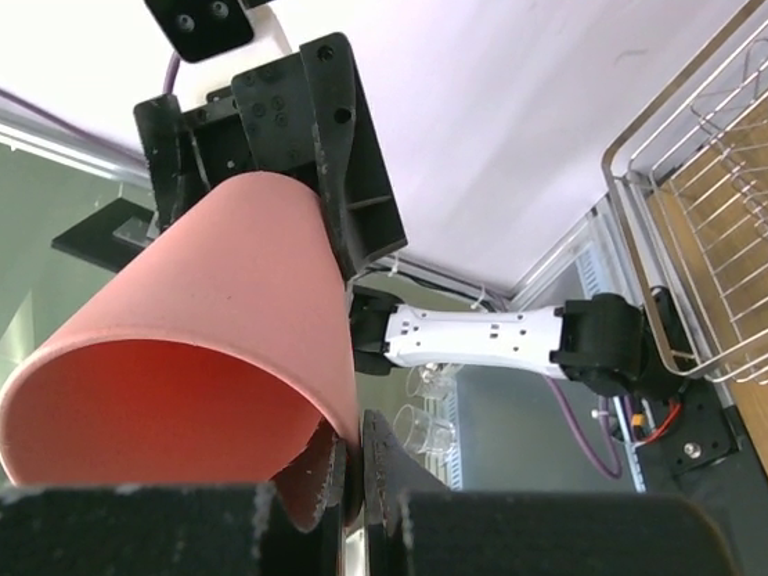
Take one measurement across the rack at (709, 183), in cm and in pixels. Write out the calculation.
Actual span ≈ 31.3 cm
Edges: (700, 54), (700, 375)
Apparent span = 375 - 54 = 321 px
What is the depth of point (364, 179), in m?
0.248
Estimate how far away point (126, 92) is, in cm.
70.0
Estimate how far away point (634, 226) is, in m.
0.698
